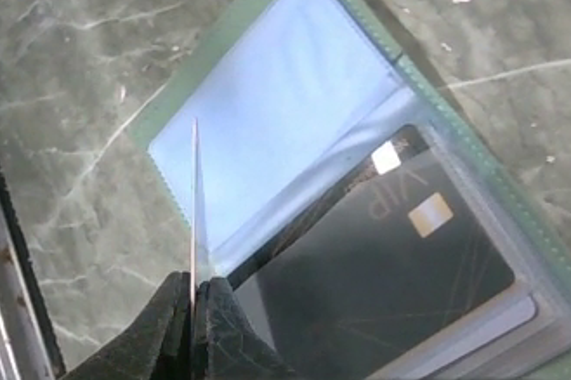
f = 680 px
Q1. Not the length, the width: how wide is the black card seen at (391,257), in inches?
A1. 2.1 in

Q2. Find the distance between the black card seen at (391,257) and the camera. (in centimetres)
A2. 19.3 cm

